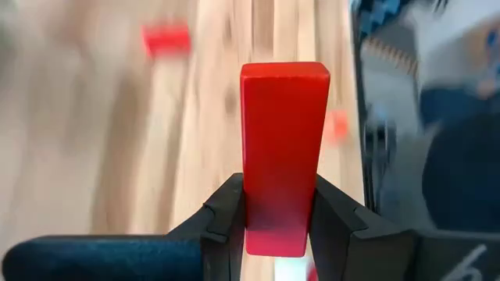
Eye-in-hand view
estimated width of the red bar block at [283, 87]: 2.4 centimeters
